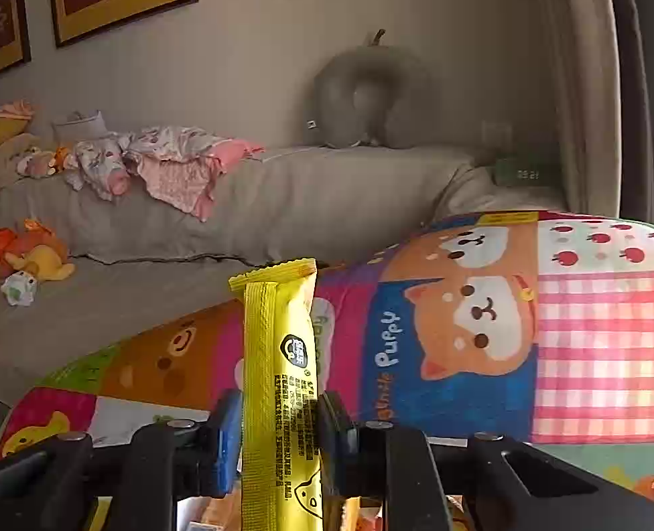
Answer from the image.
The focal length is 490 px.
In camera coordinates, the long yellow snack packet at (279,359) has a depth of 12.5 centimeters.
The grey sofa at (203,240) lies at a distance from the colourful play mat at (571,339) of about 109.4 centimeters.
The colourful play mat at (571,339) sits 48.2 centimeters from the camera.
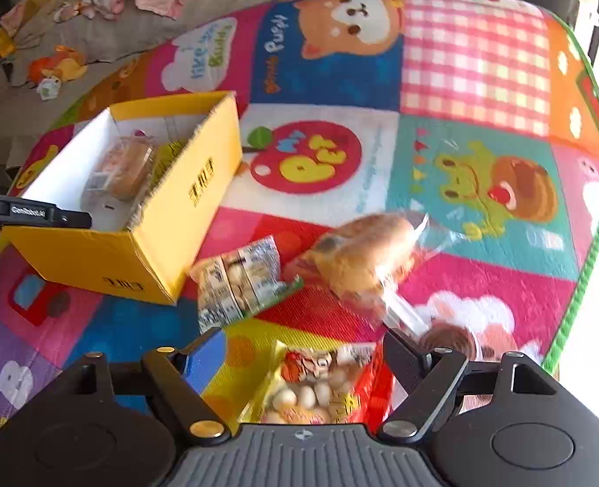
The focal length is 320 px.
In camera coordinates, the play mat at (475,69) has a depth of 31.5 centimeters.
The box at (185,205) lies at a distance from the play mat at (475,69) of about 35.8 centimeters.
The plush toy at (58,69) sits 93.9 centimeters from the camera.
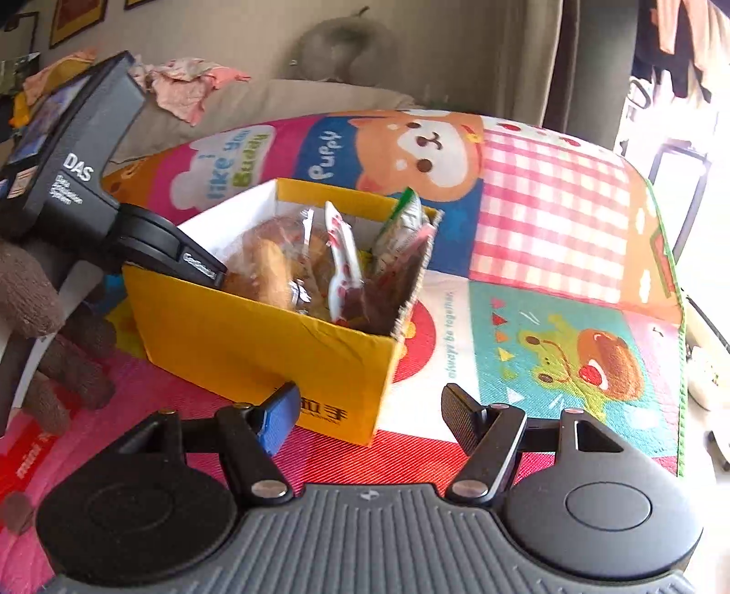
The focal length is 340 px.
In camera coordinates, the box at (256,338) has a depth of 15.1 centimeters.
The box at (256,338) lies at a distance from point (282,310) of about 2.4 centimeters.
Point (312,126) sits 35.9 centimeters from the camera.
